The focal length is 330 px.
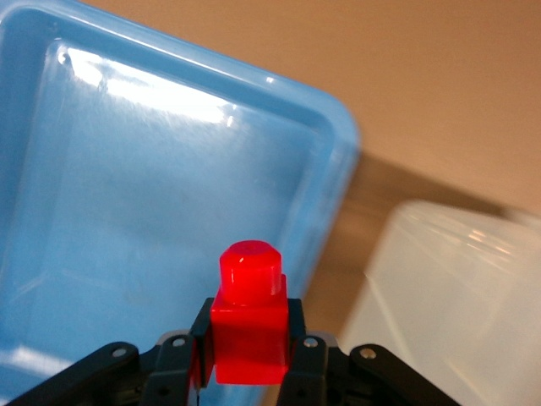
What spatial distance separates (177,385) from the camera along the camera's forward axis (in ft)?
0.29

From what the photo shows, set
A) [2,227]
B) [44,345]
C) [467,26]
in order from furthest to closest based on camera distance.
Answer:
1. [44,345]
2. [2,227]
3. [467,26]

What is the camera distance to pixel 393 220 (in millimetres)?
258

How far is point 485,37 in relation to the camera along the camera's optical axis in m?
0.23

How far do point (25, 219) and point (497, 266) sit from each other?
0.39 meters

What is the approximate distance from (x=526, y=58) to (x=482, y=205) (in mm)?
108

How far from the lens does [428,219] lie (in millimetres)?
257

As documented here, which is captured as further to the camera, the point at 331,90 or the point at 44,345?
the point at 44,345

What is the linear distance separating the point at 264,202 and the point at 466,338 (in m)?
0.21

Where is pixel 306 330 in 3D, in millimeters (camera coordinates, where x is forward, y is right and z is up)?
(130, 13, -49)

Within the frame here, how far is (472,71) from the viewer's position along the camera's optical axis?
23.5 cm

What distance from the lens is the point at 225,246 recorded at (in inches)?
10.41

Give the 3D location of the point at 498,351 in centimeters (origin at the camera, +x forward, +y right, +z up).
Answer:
(28.4, 19.7, -12.7)

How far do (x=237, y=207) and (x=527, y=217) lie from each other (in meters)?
0.23

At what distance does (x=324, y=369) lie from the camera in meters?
0.10

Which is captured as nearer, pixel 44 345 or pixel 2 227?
pixel 2 227

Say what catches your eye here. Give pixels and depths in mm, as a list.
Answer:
- red block (249, 326): 131 mm

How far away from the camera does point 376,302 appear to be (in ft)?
0.90
